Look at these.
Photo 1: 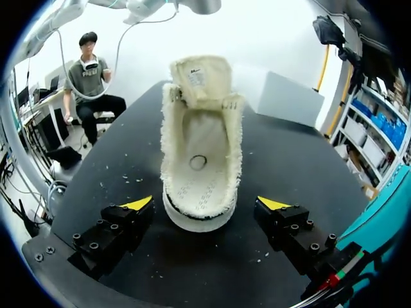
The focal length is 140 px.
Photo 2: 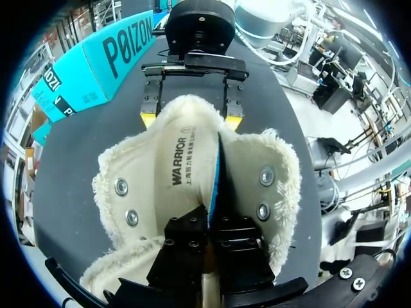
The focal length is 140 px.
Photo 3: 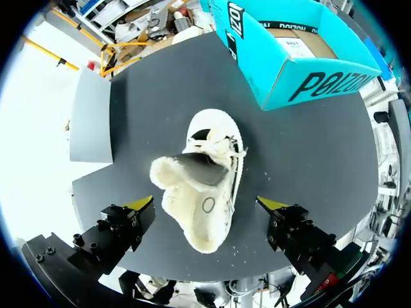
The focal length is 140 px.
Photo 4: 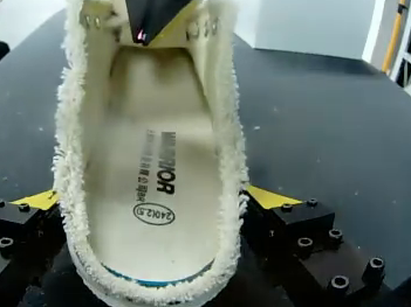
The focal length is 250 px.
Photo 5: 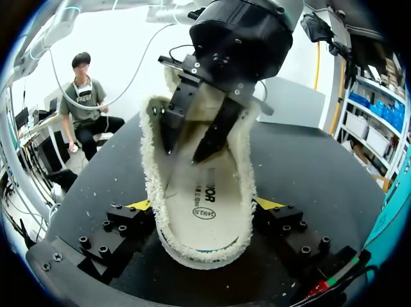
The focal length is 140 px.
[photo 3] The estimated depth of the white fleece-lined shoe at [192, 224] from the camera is 21.3 centimetres.
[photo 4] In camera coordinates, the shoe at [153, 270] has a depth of 8.2 centimetres.
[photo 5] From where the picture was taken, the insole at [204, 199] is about 11.2 centimetres away.
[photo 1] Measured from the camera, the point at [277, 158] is 22.9 centimetres away.
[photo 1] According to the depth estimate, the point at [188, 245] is 10.6 centimetres from the camera.
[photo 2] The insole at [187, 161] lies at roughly 12.1 centimetres from the camera.
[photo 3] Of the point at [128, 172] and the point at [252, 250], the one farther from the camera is the point at [128, 172].
